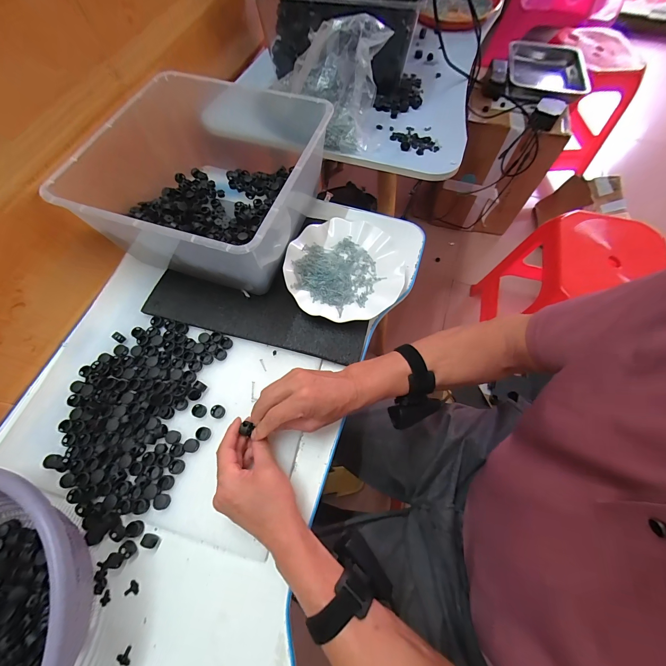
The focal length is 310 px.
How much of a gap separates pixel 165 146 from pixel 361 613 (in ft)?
2.397

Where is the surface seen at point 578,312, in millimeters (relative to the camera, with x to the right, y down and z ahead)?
(259, -22, 322)

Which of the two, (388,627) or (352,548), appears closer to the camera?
(388,627)

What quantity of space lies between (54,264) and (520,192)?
1.393 m

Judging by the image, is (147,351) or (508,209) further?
(508,209)

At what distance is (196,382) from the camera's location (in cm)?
41.7

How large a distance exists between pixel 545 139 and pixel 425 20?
0.514 meters

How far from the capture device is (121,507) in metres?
0.366

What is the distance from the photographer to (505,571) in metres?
0.310

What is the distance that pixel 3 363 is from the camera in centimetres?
40.2

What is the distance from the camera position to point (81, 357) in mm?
438

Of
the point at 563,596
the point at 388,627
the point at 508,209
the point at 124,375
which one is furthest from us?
the point at 508,209

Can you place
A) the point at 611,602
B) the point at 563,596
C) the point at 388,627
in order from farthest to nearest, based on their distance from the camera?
the point at 388,627
the point at 563,596
the point at 611,602

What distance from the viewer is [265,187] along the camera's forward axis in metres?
0.562

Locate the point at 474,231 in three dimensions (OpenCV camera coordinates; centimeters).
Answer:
(63.1, -45.2, 135.9)

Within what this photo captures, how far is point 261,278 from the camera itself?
1.441ft

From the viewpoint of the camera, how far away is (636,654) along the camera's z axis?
180 mm

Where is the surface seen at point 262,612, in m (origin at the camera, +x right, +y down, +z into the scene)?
(-0.078, 0.309, 0.337)

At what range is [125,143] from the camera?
0.512 metres

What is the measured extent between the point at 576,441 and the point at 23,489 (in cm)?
50.5

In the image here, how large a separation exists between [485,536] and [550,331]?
0.251 m

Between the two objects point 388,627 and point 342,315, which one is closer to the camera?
point 388,627

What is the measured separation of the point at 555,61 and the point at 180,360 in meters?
1.506
